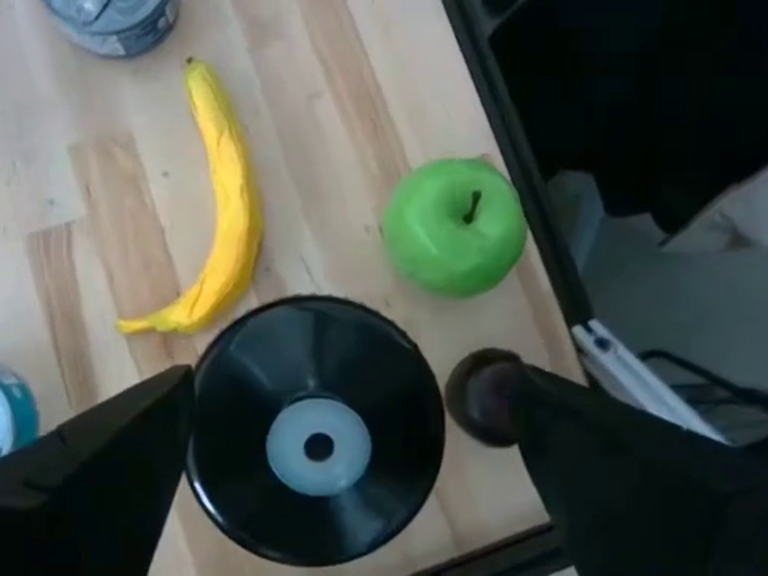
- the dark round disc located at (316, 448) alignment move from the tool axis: left by 8 mm, then down by 15 mm
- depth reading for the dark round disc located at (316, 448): 112 mm
